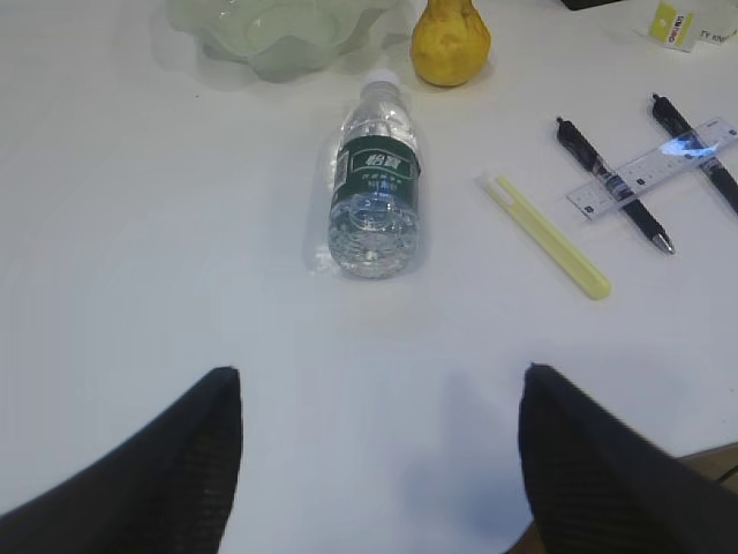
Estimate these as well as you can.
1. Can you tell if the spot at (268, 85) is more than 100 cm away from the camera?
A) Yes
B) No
B)
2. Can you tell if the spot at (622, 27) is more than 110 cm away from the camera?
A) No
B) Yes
A)
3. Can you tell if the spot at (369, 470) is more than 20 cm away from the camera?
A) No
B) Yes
B)
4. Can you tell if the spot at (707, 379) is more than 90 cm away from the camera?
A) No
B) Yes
A)
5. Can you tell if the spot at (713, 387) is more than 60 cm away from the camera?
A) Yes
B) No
B)
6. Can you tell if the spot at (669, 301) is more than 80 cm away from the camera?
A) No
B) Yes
A)
